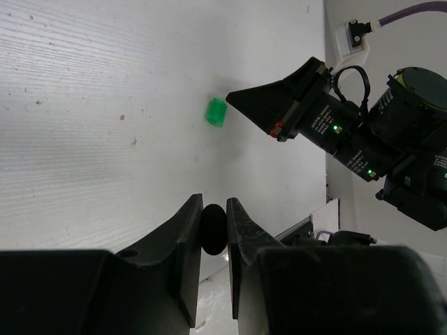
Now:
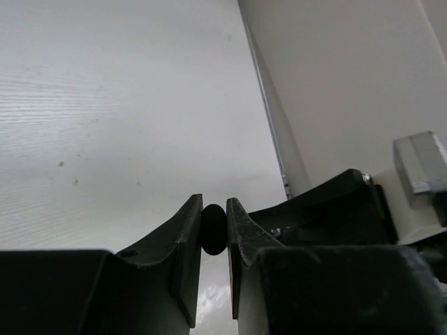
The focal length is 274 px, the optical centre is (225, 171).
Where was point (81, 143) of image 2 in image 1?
[146, 96]
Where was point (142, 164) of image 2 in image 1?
[204, 135]
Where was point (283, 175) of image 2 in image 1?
[326, 174]
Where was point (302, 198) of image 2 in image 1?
moved
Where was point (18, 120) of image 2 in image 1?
[83, 51]
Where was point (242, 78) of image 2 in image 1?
hidden
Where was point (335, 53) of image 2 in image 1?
[419, 50]
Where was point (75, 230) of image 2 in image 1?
[125, 200]
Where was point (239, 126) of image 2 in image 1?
hidden
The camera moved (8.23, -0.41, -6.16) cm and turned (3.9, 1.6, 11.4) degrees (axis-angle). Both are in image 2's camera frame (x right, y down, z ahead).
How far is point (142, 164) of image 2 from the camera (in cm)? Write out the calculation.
Match in image 1: (204, 135)
Lens distortion: small
With the camera's turn undone = (204, 135) rotated by (-3.9, -1.6, -11.4) degrees = (192, 159)
Shift in x = 192 − 142 = 50 px
Pixels from centre = 192 − 225 = -33 px
Depth = (focal length × move right − pixels from centre × move ahead) ÷ shift = (274 × 8.23 − (-33) × (-6.16)) ÷ 50 = (2255.02 − 203.28) ÷ 50 = 2051.74 ÷ 50 = 41.0 cm
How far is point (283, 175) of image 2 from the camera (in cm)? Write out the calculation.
Match in image 1: (326, 174)
Lens distortion: small
With the camera's turn undone = (326, 174) rotated by (-3.9, -1.6, -11.4) degrees = (318, 173)
Shift in x = 318 − 283 = 35 px
Pixels from centre = 318 − 225 = 93 px
Depth = (focal length × move right − pixels from centre × move ahead) ÷ shift = (274 × 8.23 − 93 × (-6.16)) ÷ 35 = (2255.02 − (-572.88)) ÷ 35 = 2827.9 ÷ 35 = 80.8 cm
